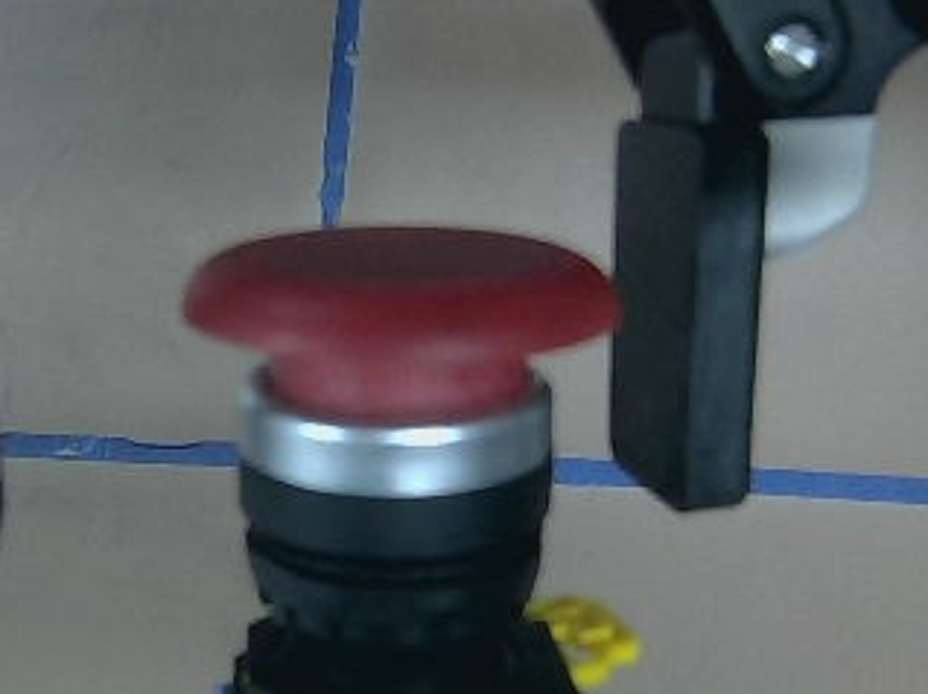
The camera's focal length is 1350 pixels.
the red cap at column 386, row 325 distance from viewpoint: 121 mm
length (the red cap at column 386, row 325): 40 mm
